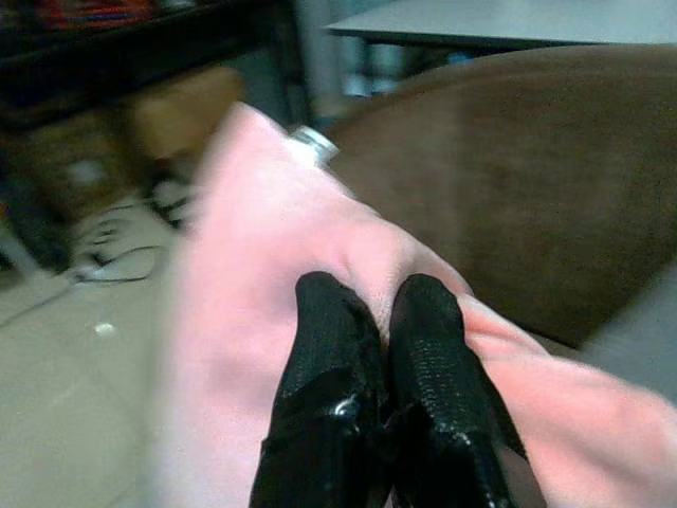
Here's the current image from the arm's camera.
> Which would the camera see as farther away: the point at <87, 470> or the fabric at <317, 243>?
the point at <87, 470>
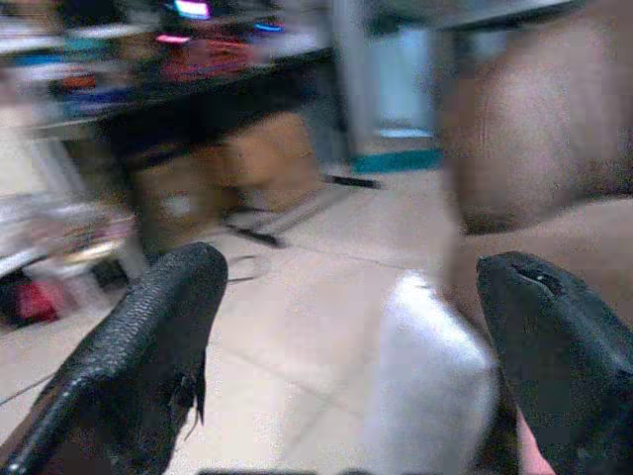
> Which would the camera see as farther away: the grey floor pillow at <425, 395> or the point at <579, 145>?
the point at <579, 145>
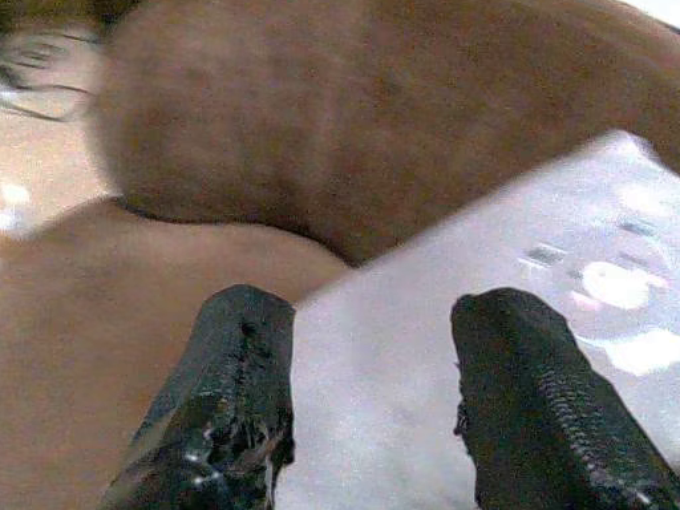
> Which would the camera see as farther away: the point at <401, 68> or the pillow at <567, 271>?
the point at <401, 68>
